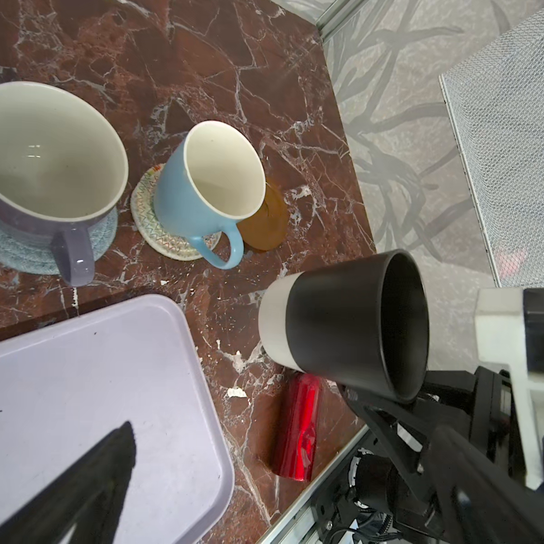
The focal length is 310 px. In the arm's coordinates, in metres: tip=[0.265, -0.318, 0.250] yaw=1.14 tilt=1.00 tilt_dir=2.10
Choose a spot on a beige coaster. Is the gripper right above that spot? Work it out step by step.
Beige coaster: at (149, 207)
Spot straight below the gripper: (92, 401)
Error right in the picture ~ 0.025 m
Error up in the picture ~ 0.176 m
Picture right, in the arm's axes = (cos(yaw), sin(yaw)) = (cos(1.14), sin(1.14)) = (0.418, 0.909)
Picture up, in the arm's axes = (-sin(yaw), cos(yaw)) = (-0.909, 0.418)
Move = error right * picture right + error up * picture up = 0.025 * (0.418, 0.909) + 0.176 * (-0.909, 0.418) = (-0.150, 0.096) m
New position = tip + move = (0.265, -0.318) + (-0.150, 0.096) = (0.115, -0.222) m
Length of the move = sqrt((-0.150)**2 + 0.096**2) = 0.178 m
Lined up (within 0.02 m)? 0.178 >= 0.02, so no
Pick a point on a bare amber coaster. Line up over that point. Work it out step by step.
Bare amber coaster: at (267, 221)
Spot straight below the gripper: (92, 401)
Error right in the picture ~ 0.182 m
Error up in the picture ~ 0.210 m
Picture right, in the arm's axes = (cos(yaw), sin(yaw)) = (cos(1.14), sin(1.14)) = (0.418, 0.909)
Picture up, in the arm's axes = (-sin(yaw), cos(yaw)) = (-0.909, 0.418)
Move = error right * picture right + error up * picture up = 0.182 * (0.418, 0.909) + 0.210 * (-0.909, 0.418) = (-0.115, 0.253) m
New position = tip + move = (0.265, -0.318) + (-0.115, 0.253) = (0.150, -0.065) m
Length of the move = sqrt((-0.115)**2 + 0.253**2) = 0.278 m
Lined up before moving (within 0.02 m)? 0.278 >= 0.02, so no
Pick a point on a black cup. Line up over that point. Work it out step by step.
Black cup: at (347, 324)
Spot straight below the gripper: (92, 401)
Error right in the picture ~ 0.076 m
Error up in the picture ~ 0.045 m
Picture right, in the arm's axes = (cos(yaw), sin(yaw)) = (cos(1.14), sin(1.14)) = (0.418, 0.909)
Picture up, in the arm's axes = (-sin(yaw), cos(yaw)) = (-0.909, 0.418)
Move = error right * picture right + error up * picture up = 0.076 * (0.418, 0.909) + 0.045 * (-0.909, 0.418) = (-0.009, 0.088) m
New position = tip + move = (0.265, -0.318) + (-0.009, 0.088) = (0.256, -0.230) m
Length of the move = sqrt((-0.009)**2 + 0.088**2) = 0.088 m
Lined up before moving (within 0.02 m)? 0.088 >= 0.02, so no
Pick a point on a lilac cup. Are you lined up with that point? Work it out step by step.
Lilac cup: at (36, 160)
Spot straight below the gripper: (92, 401)
Error right in the picture ~ -0.073 m
Error up in the picture ~ 0.185 m
Picture right, in the arm's axes = (cos(yaw), sin(yaw)) = (cos(1.14), sin(1.14)) = (0.418, 0.909)
Picture up, in the arm's axes = (-sin(yaw), cos(yaw)) = (-0.909, 0.418)
Move = error right * picture right + error up * picture up = -0.073 * (0.418, 0.909) + 0.185 * (-0.909, 0.418) = (-0.199, 0.011) m
New position = tip + move = (0.265, -0.318) + (-0.199, 0.011) = (0.066, -0.307) m
Length of the move = sqrt((-0.199)**2 + 0.011**2) = 0.199 m
Lined up (within 0.02 m)? 0.199 >= 0.02, so no
